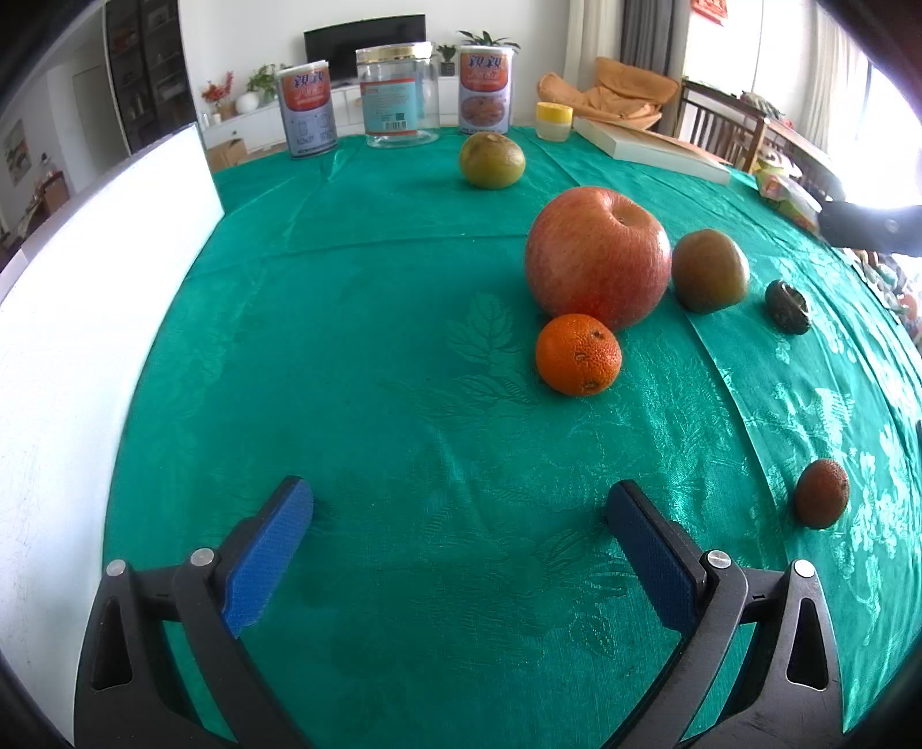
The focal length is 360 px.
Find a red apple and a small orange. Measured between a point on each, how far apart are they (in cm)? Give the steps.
Red apple: pixel (597, 256), depth ≈ 12.2 cm
Small orange: pixel (577, 355), depth ≈ 12.1 cm
Offset in the image plane ≈ 4.0 cm
Depth offset = 12.2 - 12.1 = 0.1 cm
Distance = √(offset in the image plane² + depth offset²) = √(4.0² + 0.1²) = 4.0 cm
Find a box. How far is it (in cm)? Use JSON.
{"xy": [225, 154], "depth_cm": 168.6}
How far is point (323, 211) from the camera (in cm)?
23.6
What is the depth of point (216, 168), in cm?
173.6
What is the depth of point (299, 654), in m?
0.080
